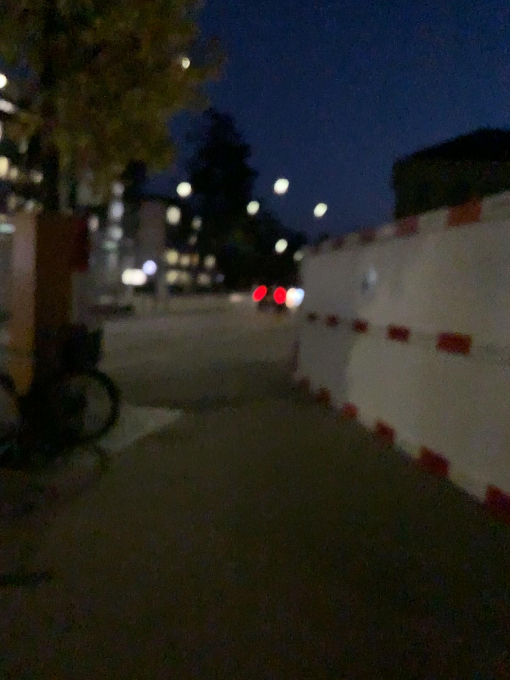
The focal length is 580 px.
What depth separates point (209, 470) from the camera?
14.4 feet

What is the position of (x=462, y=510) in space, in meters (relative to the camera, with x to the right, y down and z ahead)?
(1.37, 1.17, 3.82)

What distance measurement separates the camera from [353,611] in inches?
99.3

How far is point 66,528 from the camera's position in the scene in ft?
10.6

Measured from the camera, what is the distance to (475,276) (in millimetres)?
4254

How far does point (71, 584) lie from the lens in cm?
264

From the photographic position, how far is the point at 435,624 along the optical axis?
2.46 metres

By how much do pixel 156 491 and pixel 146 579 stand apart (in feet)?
3.81

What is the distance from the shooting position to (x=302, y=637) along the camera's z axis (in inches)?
91.3

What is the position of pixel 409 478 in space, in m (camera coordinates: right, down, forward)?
(1.18, 1.11, 4.42)

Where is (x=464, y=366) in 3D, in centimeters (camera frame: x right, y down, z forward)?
(159, 26, 436)

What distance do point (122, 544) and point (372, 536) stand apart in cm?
139

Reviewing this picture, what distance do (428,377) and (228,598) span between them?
2.97 metres

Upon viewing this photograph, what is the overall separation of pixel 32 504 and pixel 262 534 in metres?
1.44

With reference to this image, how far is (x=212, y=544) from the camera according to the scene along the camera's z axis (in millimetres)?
3109

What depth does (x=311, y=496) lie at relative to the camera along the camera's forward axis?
12.8 ft
